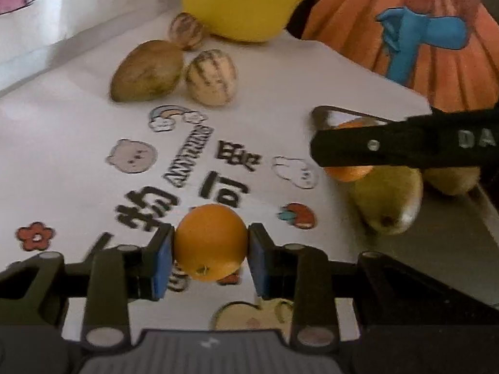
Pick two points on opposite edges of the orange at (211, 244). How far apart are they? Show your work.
Actual span ≈ 3.3 cm
Opposite edges: (211, 203), (211, 282)
Apparent span = 282 − 203 = 79 px
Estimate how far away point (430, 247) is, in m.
0.247
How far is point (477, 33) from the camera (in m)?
0.696
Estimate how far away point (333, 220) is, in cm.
25.0
